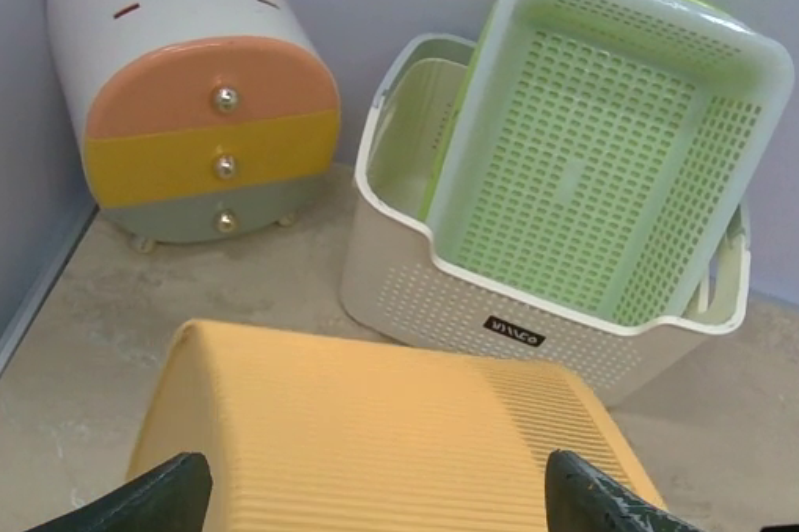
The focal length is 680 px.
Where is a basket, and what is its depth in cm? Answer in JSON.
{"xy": [628, 88], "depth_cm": 67.1}
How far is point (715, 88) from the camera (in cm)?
63.5
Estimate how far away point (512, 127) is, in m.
0.693
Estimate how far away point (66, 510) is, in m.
0.564
